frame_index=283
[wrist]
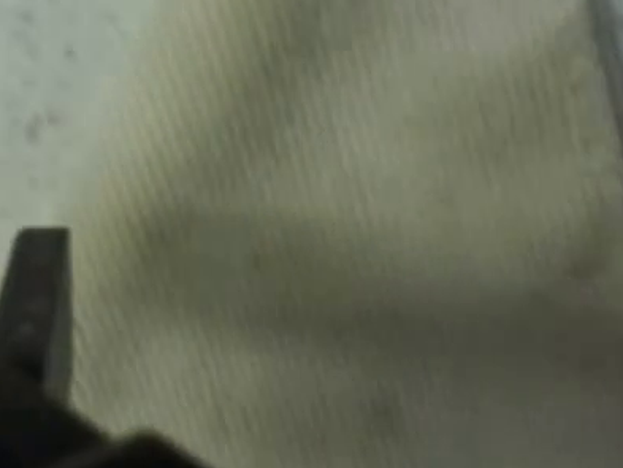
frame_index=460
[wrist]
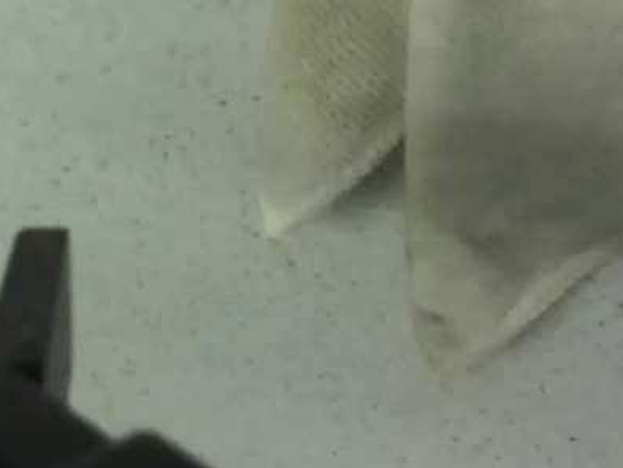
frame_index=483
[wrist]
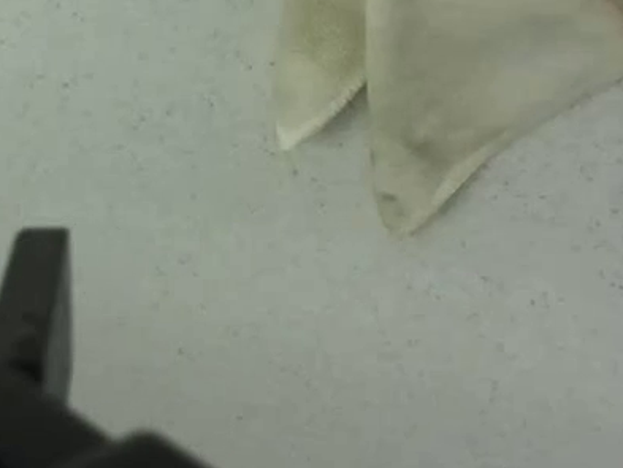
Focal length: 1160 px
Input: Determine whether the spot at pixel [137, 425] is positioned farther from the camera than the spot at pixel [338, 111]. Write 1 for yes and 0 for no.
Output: 1
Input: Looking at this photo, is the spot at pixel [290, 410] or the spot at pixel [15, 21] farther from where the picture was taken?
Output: spot at pixel [290, 410]
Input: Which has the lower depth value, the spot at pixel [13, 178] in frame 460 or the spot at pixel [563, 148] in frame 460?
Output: spot at pixel [563, 148] in frame 460
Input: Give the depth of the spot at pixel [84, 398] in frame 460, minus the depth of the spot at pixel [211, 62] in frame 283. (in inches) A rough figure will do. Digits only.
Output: 8
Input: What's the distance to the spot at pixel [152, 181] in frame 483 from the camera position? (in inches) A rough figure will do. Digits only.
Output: 19
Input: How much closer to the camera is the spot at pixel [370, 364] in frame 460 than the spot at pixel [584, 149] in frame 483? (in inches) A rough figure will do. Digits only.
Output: 4
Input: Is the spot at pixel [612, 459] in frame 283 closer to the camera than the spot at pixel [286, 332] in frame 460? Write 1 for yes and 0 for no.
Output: 1
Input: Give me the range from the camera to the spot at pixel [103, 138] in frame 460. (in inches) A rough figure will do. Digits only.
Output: 12
